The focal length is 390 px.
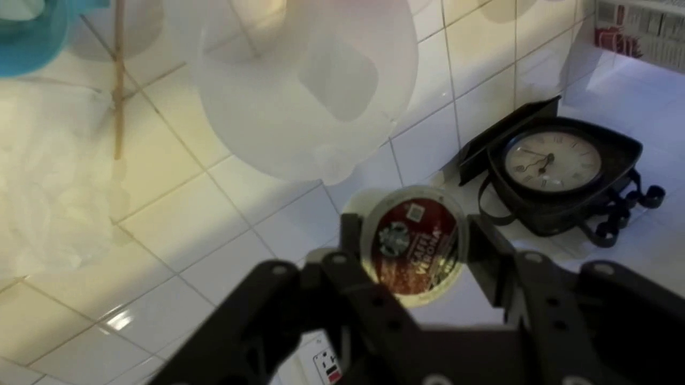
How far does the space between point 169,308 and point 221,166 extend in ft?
0.762

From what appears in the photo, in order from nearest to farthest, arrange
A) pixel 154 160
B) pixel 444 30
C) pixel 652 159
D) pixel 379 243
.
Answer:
pixel 379 243
pixel 154 160
pixel 444 30
pixel 652 159

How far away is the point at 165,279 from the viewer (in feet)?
1.660

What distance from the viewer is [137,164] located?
0.404 metres

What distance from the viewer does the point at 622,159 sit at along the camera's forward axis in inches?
21.61

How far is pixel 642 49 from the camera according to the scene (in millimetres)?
568

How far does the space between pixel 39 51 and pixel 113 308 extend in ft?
1.113

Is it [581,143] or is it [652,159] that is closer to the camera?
[581,143]

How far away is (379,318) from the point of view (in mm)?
90

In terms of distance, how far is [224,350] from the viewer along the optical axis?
0.087 meters

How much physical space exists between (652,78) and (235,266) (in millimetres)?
772

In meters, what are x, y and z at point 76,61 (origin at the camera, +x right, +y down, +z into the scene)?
(-0.224, -0.111, 0.329)

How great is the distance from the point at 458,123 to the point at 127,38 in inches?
17.44

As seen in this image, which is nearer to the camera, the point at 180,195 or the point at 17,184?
the point at 17,184

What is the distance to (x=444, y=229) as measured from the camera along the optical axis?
15.8 centimetres

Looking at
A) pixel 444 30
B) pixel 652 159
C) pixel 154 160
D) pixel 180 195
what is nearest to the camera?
pixel 154 160

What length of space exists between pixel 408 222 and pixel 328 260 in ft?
0.146

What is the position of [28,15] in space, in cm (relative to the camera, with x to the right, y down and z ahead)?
(-23.0, -13.0, 28.7)

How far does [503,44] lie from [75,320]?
0.661 meters

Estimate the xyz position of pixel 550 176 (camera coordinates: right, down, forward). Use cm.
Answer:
(29.8, -2.5, 56.6)

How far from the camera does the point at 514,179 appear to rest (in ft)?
1.907

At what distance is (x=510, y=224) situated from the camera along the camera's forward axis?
61.9cm

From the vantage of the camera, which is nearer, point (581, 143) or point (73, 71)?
point (73, 71)
